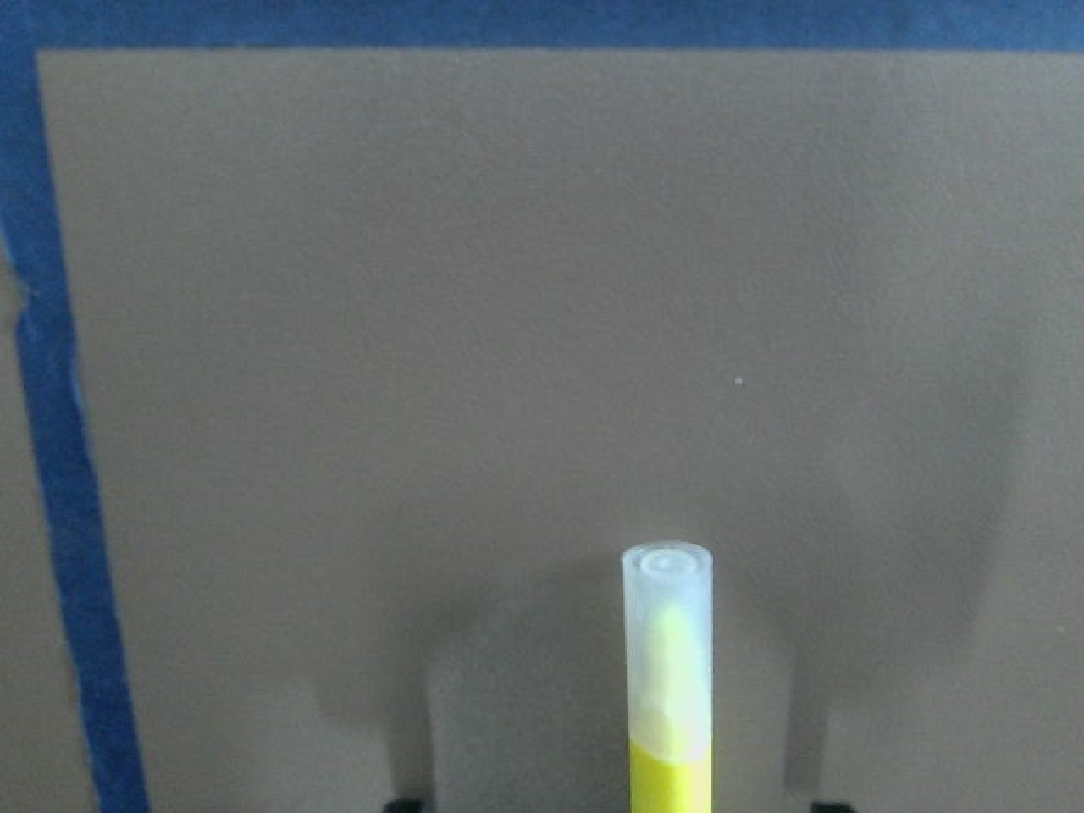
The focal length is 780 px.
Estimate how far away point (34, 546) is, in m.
0.138
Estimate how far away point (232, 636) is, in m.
0.145
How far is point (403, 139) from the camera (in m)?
0.125
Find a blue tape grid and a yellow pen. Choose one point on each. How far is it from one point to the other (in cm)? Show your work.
Blue tape grid: pixel (51, 24), depth: about 11.8 cm
Yellow pen: pixel (668, 575), depth: about 14.0 cm
Gap across the image: about 13.1 cm
Depth gap = 14.0 - 11.8 = 2.2 cm
Straight-line distance = sqrt(gap across the image^2 + depth gap^2) = sqrt(13.1^2 + 2.2^2) = 13.3 cm
